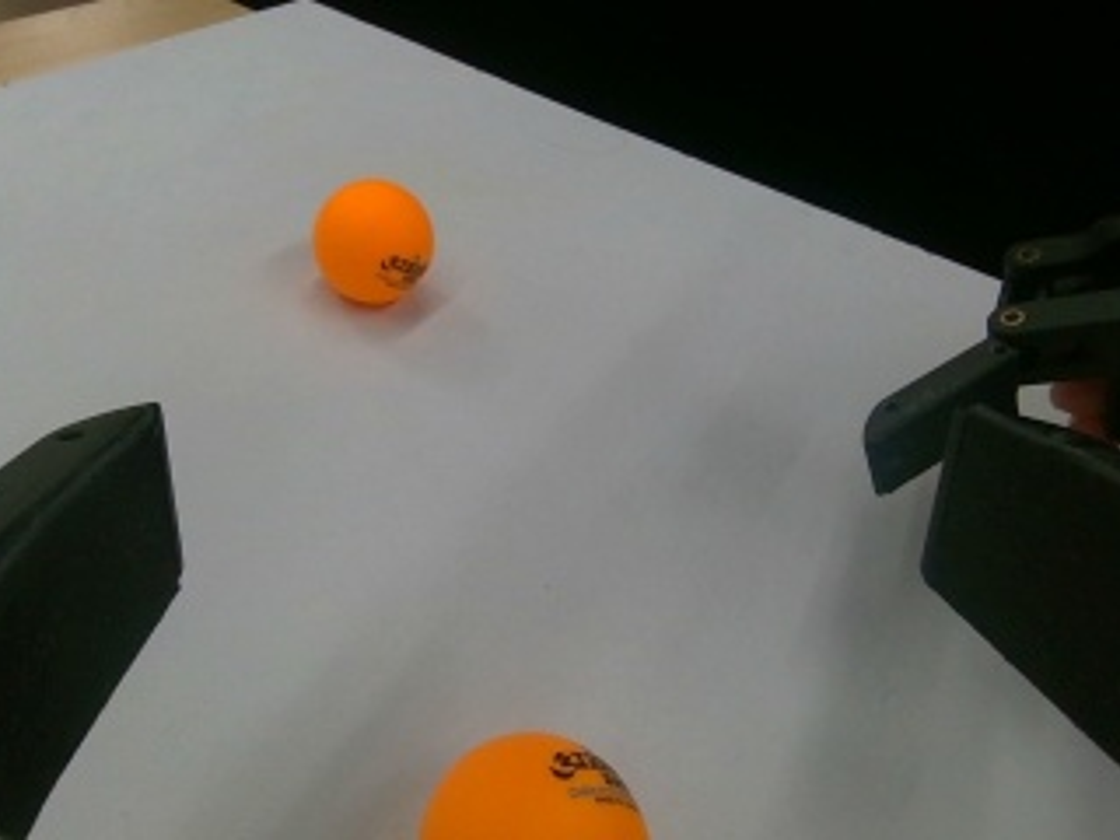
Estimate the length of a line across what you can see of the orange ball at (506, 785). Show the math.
Actual size ≈ 3.1 cm
Endpoints: (439, 785), (624, 785)
Size in the image = 624 − 439 = 185 px
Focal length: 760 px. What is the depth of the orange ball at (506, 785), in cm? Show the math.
Distance = focal length × actual size / size in the image = 760 × 3.1 / 185 = 12.7 cm
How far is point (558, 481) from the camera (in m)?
0.22
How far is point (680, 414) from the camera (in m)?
0.25
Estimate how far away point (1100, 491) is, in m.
0.07
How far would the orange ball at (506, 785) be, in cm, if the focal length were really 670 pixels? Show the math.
Distance = focal length × actual size / size in the image = 670 × 3.1 / 185 = 11.2 cm
